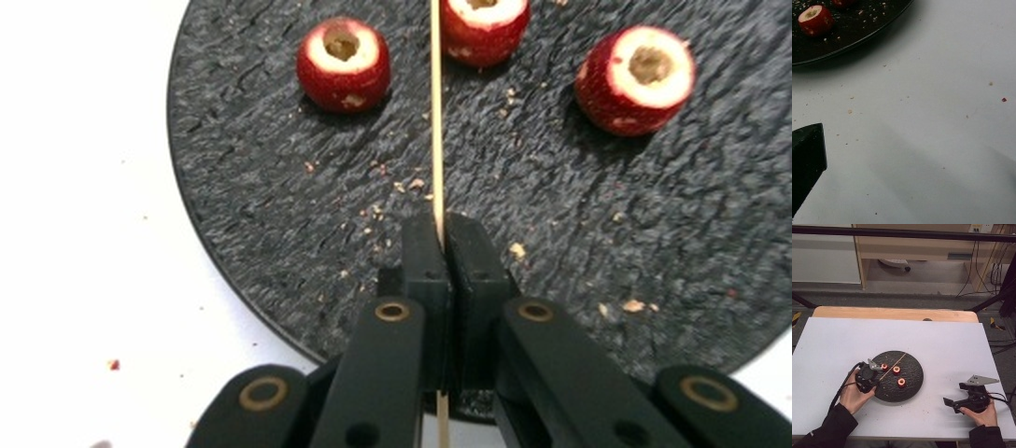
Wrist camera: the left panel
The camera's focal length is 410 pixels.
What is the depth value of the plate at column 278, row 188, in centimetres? 12 cm
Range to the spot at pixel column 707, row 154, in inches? 5 in
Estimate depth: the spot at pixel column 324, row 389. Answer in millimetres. 66 mm
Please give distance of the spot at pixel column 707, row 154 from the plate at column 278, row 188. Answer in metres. 0.13 m
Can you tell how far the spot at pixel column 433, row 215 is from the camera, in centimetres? 11 cm
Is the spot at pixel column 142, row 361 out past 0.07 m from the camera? Yes
